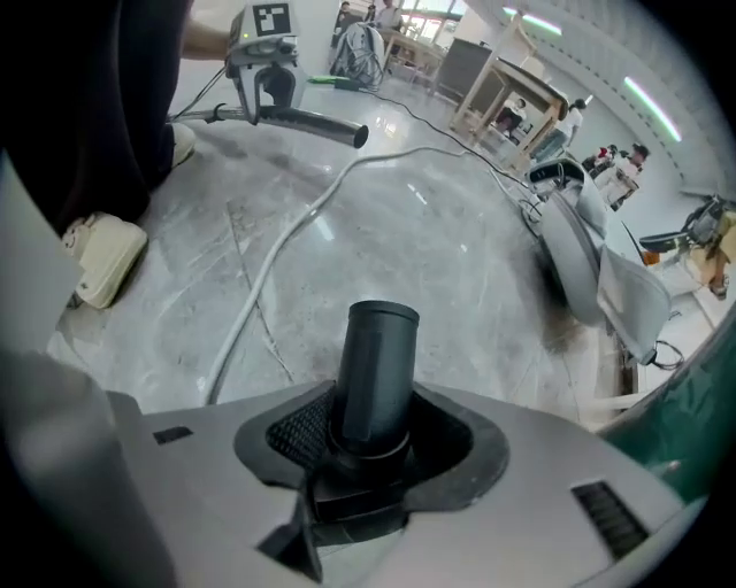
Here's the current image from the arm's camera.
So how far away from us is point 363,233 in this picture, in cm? 20 centimeters
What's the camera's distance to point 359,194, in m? 0.23 meters
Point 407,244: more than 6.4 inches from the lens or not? Yes
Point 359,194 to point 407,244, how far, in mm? 100 millimeters
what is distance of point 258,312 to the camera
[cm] 14 centimeters
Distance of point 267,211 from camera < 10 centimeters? No
